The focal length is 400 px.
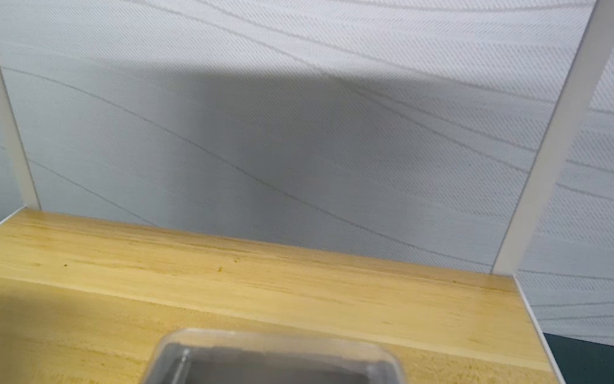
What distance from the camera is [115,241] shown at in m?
0.213

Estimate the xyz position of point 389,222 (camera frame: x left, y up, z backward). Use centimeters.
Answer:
(-7.9, -3.0, -41.2)

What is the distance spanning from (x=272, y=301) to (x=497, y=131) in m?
0.266

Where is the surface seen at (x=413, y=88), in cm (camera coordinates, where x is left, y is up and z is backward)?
(-8.5, 7.7, -35.9)

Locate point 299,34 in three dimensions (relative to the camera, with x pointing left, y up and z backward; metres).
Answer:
(0.009, 0.120, -0.354)

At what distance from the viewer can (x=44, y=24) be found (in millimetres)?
378

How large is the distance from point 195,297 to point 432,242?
294 mm

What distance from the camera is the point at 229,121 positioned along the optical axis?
0.391 m

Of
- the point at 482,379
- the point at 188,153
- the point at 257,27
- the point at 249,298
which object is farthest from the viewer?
the point at 188,153

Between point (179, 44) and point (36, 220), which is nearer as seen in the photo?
point (36, 220)

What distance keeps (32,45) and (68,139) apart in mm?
89

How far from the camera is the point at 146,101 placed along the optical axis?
0.394 meters

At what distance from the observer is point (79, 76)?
0.393m

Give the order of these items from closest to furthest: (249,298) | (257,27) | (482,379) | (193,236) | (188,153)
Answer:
(482,379), (249,298), (193,236), (257,27), (188,153)

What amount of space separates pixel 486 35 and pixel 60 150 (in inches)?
16.71

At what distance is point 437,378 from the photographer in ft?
0.508

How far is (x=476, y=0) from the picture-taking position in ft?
1.079

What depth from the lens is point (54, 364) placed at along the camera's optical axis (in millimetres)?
140

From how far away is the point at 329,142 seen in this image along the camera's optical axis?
0.387m

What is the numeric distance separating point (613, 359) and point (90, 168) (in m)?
0.568

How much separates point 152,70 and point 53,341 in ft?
0.942

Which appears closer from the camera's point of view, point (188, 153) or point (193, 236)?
point (193, 236)

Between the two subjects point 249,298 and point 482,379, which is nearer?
point 482,379
